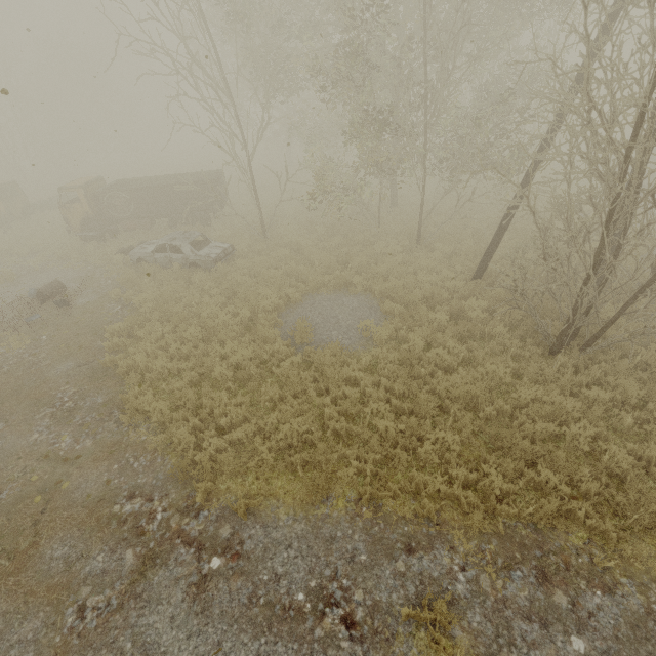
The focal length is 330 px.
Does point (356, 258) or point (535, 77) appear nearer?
point (356, 258)

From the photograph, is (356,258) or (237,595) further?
(356,258)

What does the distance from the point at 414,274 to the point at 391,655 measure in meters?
10.7

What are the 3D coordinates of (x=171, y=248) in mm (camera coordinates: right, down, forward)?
(-7122, -3620, 14945)

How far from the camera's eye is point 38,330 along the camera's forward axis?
11.0 metres

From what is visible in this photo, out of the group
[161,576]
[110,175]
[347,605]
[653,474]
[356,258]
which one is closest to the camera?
[347,605]

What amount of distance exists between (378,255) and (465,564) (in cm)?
1057

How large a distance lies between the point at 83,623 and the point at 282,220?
16.5m

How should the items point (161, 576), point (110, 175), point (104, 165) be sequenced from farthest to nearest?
1. point (104, 165)
2. point (110, 175)
3. point (161, 576)

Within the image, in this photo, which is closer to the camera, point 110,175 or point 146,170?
point 110,175

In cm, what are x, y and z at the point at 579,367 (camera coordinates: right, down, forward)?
(589, 92, 767)

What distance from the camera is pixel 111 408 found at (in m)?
7.90

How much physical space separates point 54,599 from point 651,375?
11784mm

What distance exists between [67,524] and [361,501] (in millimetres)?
5162

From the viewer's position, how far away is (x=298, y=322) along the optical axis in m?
9.08

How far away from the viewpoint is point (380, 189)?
13844mm

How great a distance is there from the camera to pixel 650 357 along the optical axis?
767cm

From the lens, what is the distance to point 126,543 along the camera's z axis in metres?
5.42

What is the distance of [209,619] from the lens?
455 centimetres

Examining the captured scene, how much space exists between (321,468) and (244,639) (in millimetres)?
2584

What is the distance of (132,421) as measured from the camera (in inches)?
287
